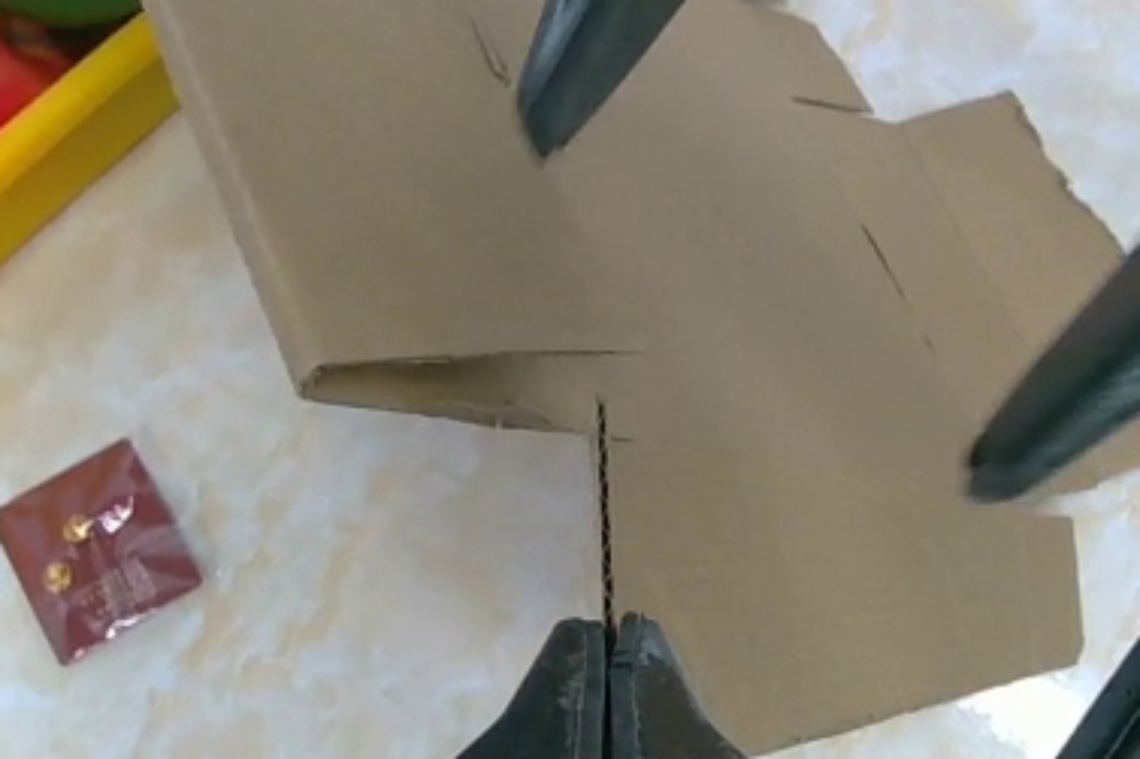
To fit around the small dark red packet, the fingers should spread 6.2 cm.
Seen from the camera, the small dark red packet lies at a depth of 44.4 cm.
